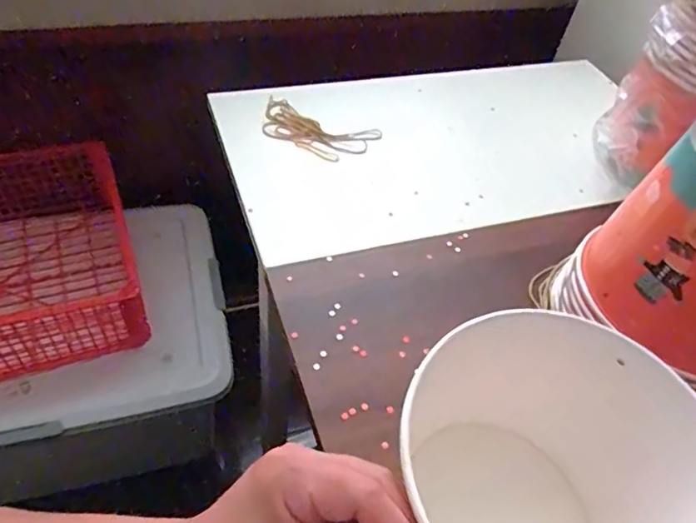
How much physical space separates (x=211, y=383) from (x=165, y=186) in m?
0.40

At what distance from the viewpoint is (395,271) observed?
19.56 inches

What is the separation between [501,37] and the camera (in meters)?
1.08

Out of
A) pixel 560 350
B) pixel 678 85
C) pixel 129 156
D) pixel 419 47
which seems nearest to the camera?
pixel 560 350

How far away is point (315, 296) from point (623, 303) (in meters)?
0.24

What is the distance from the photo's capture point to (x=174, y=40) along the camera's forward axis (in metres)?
0.83

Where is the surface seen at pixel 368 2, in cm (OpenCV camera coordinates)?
(3.8, -48.1, 99.5)

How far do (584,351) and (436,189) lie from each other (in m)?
0.30

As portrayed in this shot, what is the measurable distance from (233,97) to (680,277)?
51.5cm

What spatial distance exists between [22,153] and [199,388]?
490mm

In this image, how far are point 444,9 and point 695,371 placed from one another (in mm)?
871

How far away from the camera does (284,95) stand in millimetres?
671

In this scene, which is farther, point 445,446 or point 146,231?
point 146,231

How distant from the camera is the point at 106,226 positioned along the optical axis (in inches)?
40.24

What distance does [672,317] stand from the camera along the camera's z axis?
0.37m

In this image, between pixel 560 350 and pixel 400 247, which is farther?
pixel 400 247

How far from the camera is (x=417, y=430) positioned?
0.38 metres

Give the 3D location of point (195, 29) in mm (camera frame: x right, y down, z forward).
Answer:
(-239, -362, 839)

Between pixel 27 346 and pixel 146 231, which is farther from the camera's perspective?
pixel 146 231

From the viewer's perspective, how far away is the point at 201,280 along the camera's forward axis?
3.499ft

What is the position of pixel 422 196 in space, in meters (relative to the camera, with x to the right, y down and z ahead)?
(0.081, -0.071, 0.582)

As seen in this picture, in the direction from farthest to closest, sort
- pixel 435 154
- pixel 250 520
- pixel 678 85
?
pixel 435 154, pixel 678 85, pixel 250 520

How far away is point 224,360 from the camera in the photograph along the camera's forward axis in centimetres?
84.5
